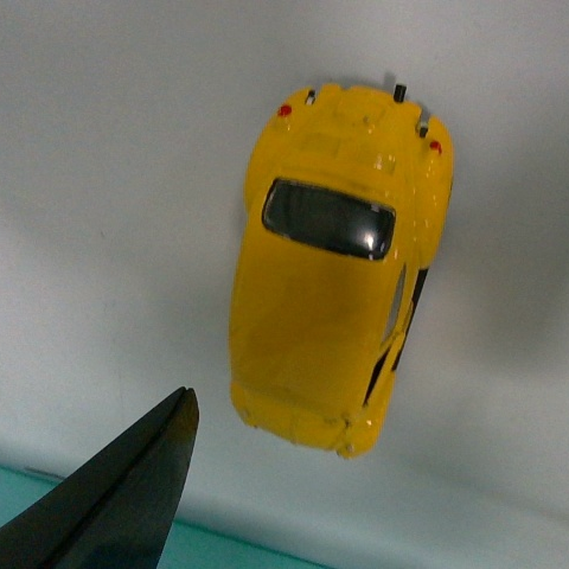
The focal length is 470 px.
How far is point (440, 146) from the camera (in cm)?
9.5
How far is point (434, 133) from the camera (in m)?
0.096
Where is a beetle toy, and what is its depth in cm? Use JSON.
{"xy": [332, 273], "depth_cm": 8.8}
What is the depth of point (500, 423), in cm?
14.8
